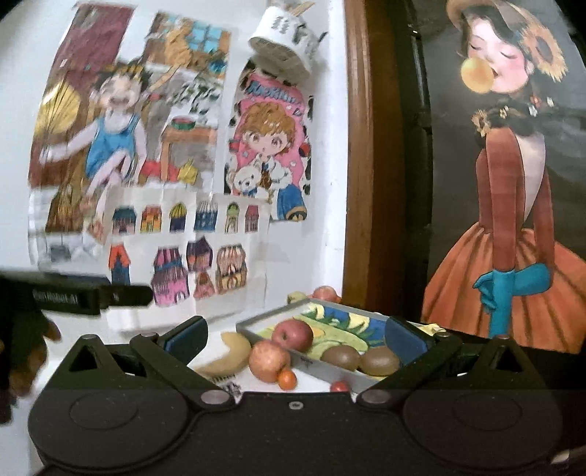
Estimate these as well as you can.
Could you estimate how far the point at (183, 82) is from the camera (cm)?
43.7 centimeters
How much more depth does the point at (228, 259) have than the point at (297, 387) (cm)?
19.3 centimeters
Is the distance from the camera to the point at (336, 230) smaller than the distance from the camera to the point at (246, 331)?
no
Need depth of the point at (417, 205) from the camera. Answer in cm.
80.4 centimeters
